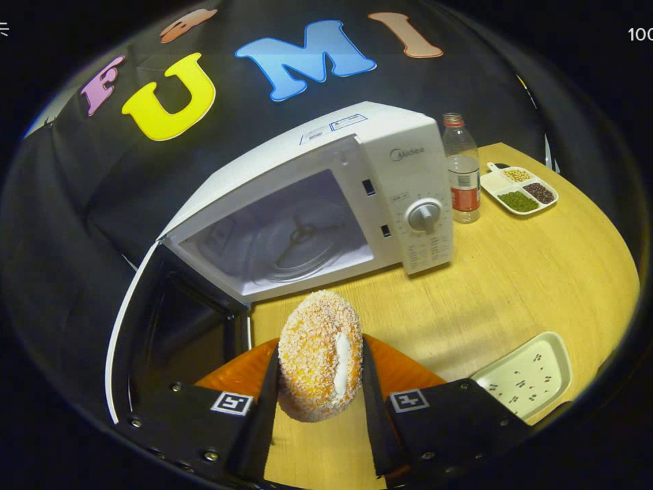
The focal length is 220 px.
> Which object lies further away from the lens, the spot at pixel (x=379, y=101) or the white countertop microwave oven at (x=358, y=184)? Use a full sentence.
Of the pair the spot at pixel (x=379, y=101) and the white countertop microwave oven at (x=358, y=184), the one farther out is the spot at pixel (x=379, y=101).
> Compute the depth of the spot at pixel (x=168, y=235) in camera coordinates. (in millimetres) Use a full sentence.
The spot at pixel (x=168, y=235) is at a depth of 276 millimetres.
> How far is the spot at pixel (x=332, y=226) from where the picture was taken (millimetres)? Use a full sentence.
Measured from the camera, the spot at pixel (x=332, y=226) is 438 millimetres away.
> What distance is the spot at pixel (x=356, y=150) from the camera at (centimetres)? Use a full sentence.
Measured from the camera, the spot at pixel (x=356, y=150) is 20.6 centimetres away.
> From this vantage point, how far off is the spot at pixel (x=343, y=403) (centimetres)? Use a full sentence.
The spot at pixel (x=343, y=403) has a depth from the camera of 8.9 centimetres.
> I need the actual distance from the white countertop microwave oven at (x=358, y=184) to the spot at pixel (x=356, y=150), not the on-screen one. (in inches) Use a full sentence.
Measured in 3D, the distance from the white countertop microwave oven at (x=358, y=184) to the spot at pixel (x=356, y=150) is 1.8 inches.
